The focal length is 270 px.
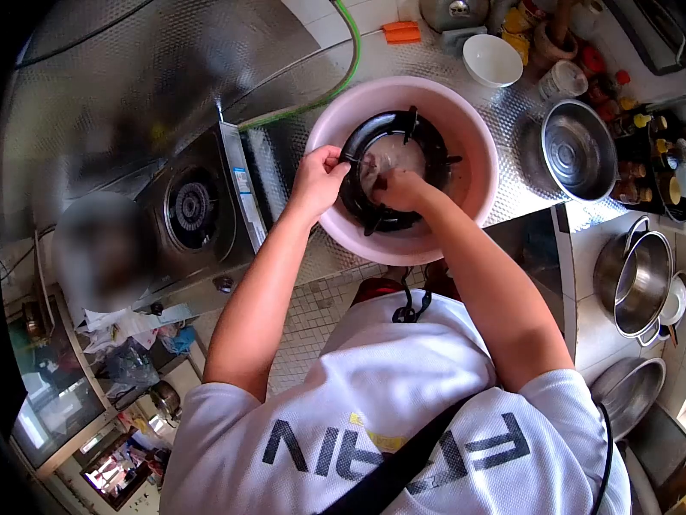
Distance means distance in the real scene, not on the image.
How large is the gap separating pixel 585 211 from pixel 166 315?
4.377 ft

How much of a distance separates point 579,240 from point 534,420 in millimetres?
525

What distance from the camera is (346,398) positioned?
22.1cm

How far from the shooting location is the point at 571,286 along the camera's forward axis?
18.79 inches

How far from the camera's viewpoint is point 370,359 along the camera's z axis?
0.895 feet

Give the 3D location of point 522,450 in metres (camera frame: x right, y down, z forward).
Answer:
(0.127, 0.143, 0.120)

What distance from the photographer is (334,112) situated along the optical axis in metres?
0.404

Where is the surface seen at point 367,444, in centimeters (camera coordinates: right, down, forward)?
(1.6, 14.8, 17.2)

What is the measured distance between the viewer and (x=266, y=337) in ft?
1.064

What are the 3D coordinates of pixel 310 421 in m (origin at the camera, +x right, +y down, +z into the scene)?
(-0.031, 0.140, 0.195)

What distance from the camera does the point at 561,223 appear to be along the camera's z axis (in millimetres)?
464

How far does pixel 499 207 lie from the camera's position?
1.566ft

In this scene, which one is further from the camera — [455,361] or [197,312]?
[197,312]

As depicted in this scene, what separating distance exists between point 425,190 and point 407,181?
4.1cm

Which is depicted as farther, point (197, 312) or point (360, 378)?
point (197, 312)

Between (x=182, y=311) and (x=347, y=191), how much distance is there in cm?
73.7

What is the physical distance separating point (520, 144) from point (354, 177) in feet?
1.232

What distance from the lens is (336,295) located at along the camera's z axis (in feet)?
4.654

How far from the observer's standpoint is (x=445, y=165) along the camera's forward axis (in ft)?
1.467

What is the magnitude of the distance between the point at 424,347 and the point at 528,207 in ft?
1.355
